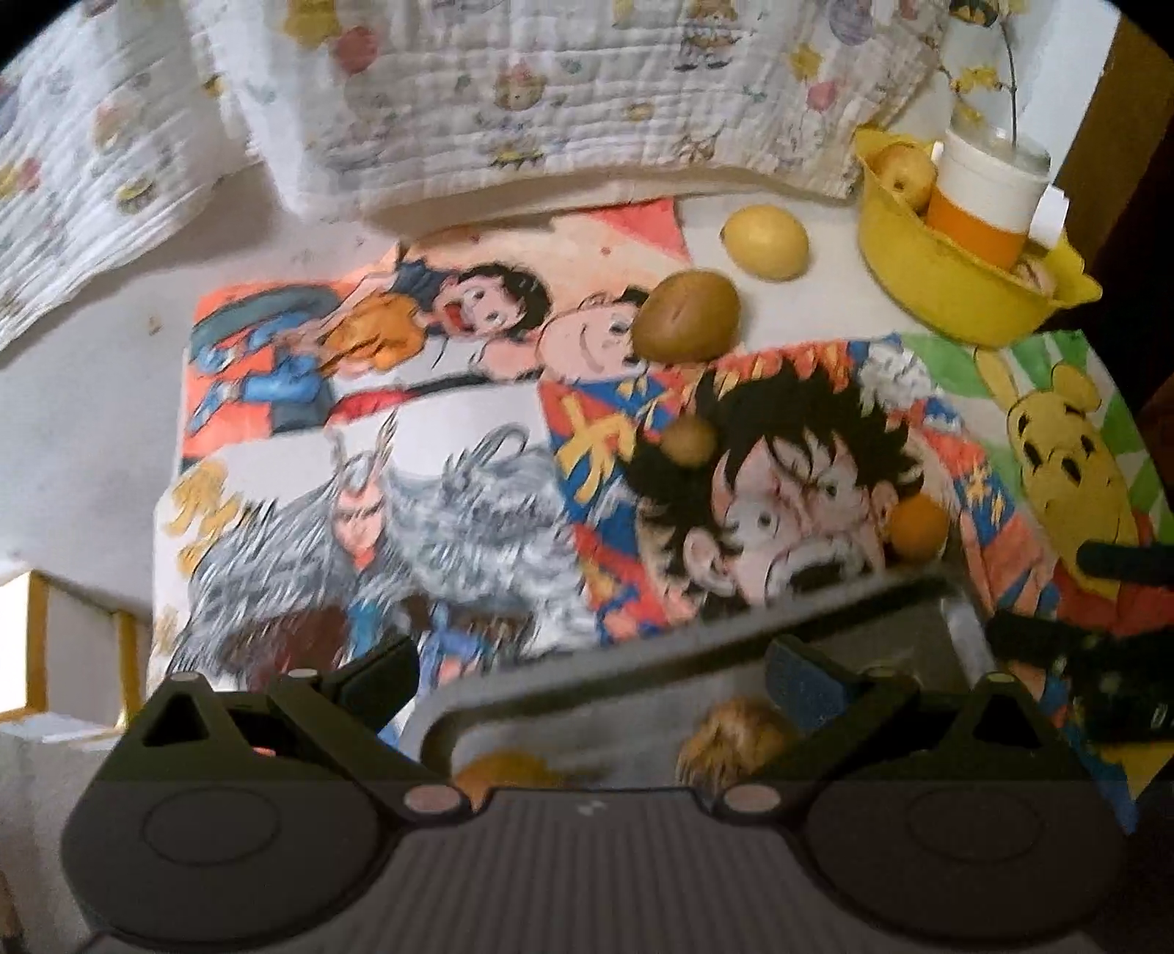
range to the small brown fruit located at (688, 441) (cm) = 28
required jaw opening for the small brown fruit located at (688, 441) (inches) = 1
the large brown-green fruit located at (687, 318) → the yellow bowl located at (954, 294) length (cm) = 20
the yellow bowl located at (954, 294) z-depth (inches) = 11
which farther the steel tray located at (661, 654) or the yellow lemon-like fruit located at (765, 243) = yellow lemon-like fruit
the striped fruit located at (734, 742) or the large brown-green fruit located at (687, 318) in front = striped fruit
